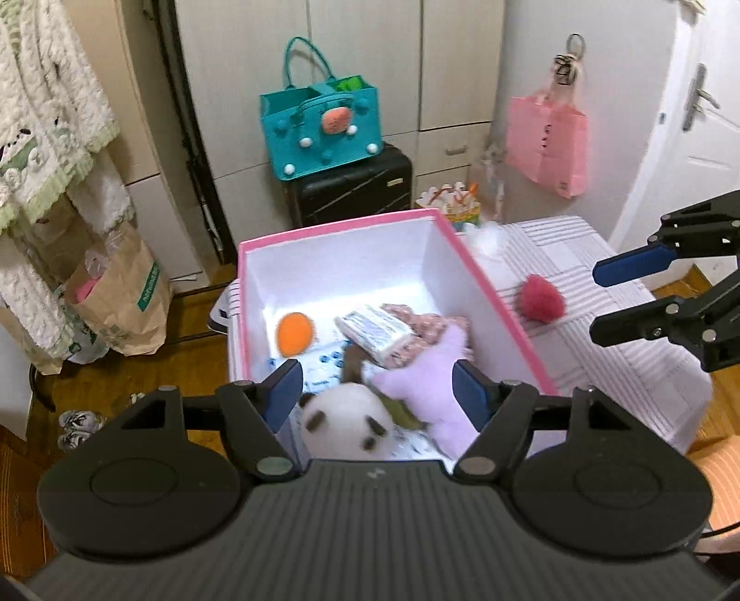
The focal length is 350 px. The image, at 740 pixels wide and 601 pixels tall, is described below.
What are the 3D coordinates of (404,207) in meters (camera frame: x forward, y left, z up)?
(1.041, -0.098, 0.239)

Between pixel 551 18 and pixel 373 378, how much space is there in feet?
3.873

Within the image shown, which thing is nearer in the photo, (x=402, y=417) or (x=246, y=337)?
(x=246, y=337)

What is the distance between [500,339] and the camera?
0.272 m

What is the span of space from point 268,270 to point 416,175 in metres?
1.028

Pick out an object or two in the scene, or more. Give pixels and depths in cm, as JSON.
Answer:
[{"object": "pink puff", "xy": [541, 303], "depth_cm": 36.5}, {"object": "orange sponge", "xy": [295, 334], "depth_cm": 33.4}, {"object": "pink box", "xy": [486, 296], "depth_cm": 28.5}]

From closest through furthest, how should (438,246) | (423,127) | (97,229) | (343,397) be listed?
(343,397)
(438,246)
(97,229)
(423,127)

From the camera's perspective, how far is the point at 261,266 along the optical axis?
13.44 inches

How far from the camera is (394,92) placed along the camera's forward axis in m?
0.977

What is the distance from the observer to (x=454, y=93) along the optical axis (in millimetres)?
1056

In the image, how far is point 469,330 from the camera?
1.082 feet

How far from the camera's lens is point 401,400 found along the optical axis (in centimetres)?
26.5

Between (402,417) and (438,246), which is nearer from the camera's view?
(402,417)

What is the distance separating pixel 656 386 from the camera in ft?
1.005

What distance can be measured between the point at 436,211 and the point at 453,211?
0.973m

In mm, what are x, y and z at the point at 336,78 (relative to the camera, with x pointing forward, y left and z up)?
(869, 104, 599)

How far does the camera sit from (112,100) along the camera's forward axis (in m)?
0.682

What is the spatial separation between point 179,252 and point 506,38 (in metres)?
1.458
